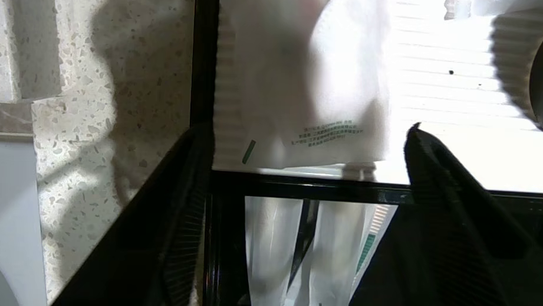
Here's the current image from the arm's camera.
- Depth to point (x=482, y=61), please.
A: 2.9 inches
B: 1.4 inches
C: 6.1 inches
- C
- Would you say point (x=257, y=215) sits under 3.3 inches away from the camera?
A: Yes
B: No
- B
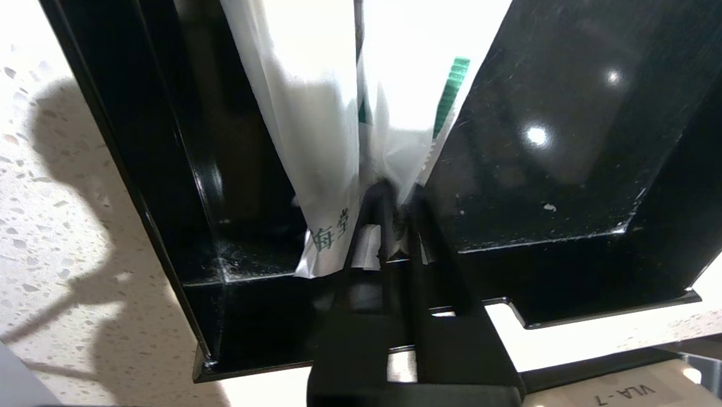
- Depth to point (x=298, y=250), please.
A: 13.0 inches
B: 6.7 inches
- B
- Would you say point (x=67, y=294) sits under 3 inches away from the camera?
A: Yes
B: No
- B
